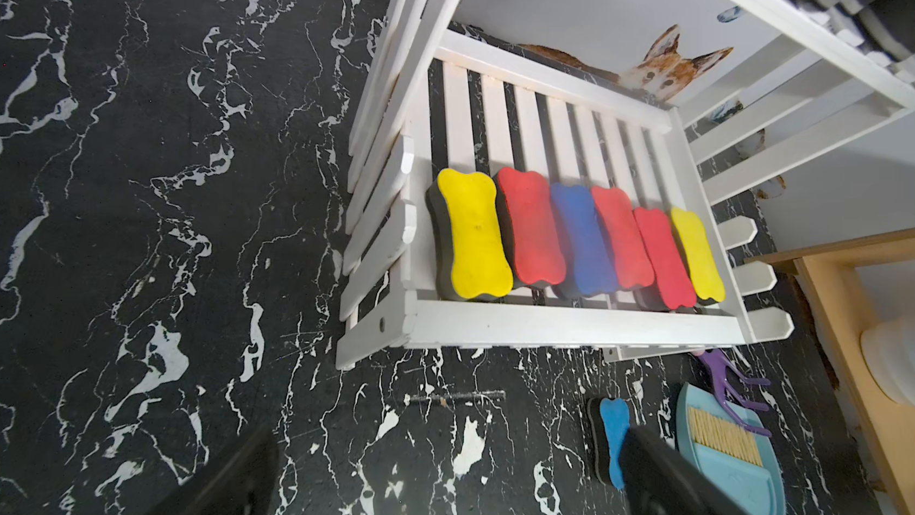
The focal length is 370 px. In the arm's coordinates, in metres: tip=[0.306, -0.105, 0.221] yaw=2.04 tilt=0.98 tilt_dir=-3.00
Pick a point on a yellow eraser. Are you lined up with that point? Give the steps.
Yellow eraser: at (688, 225)
Going straight down, the gripper lands at: (328, 429)
Error right in the picture ≈ 0.236 m
Error up in the picture ≈ 0.137 m
Picture right, in the arm's axes = (cos(yaw), sin(yaw)) = (cos(2.04), sin(2.04)) = (-0.452, 0.892)
Picture up, in the arm's axes = (-sin(yaw), cos(yaw)) = (-0.892, -0.452)
Move = error right × picture right + error up × picture up = 0.236 × (-0.452, 0.892) + 0.137 × (-0.892, -0.452) = (-0.229, 0.149) m
New position = tip + move = (0.306, -0.105) + (-0.229, 0.149) = (0.077, 0.044) m
Length of the move = √((-0.229)² + 0.149²) = 0.273 m
Lined up (within 0.02 m)? 0.273 ≥ 0.02, so no
